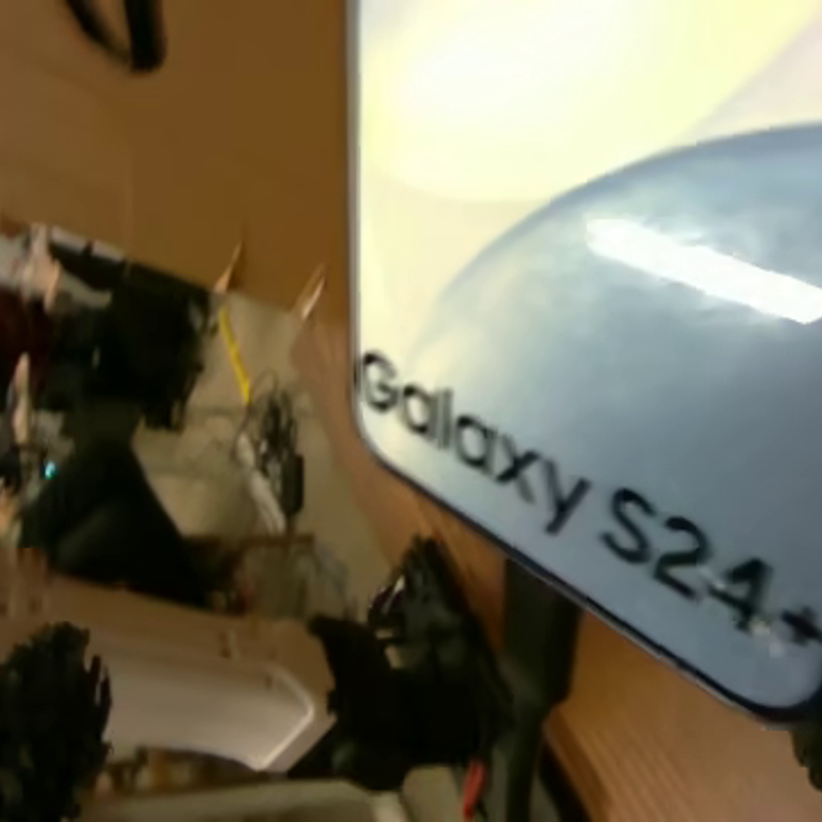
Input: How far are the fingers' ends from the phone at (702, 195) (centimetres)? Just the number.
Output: 7
